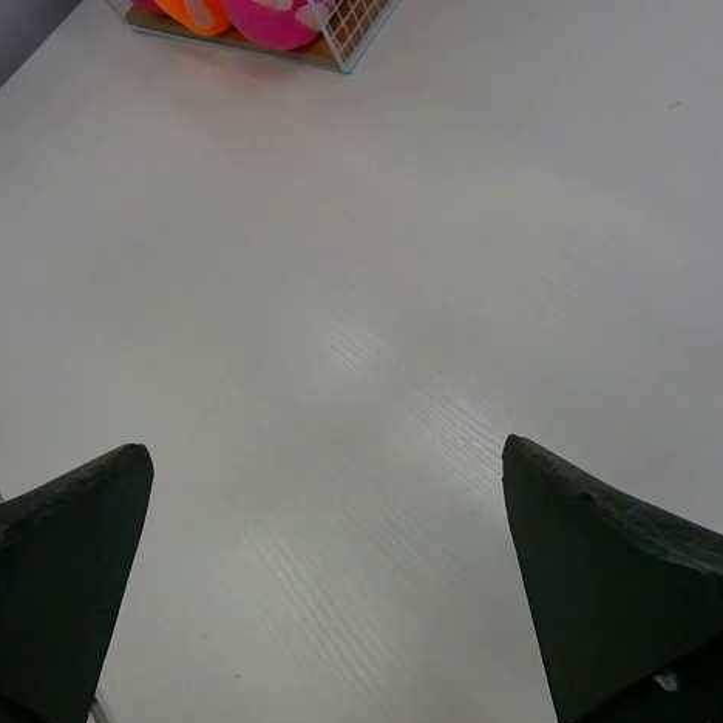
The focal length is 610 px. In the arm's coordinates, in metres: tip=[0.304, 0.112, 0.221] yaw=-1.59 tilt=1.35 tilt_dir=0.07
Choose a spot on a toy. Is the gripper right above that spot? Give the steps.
Toy: pixel (278, 23)
Spot straight below the gripper: (472, 571)
Error right in the image ≈ -0.093 m
Error up in the image ≈ 0.389 m
Image right, in the arm's axes = (cos(yaw), sin(yaw)) = (cos(-1.59), sin(-1.59)) = (-0.019, -1.000)
Image up, in the arm's axes = (-sin(yaw), cos(yaw)) = (1.000, -0.019)
Move = error right × image right + error up × image up = -0.093 × (-0.019, -1.000) + 0.389 × (1.000, -0.019) = (0.391, 0.086) m
New position = tip + move = (0.304, 0.112) + (0.391, 0.086) = (0.695, 0.198) m
Distance to move = √(0.391² + 0.086²) = 0.400 m
Lined up (within 0.02 m)? 0.400 ≥ 0.02, so no
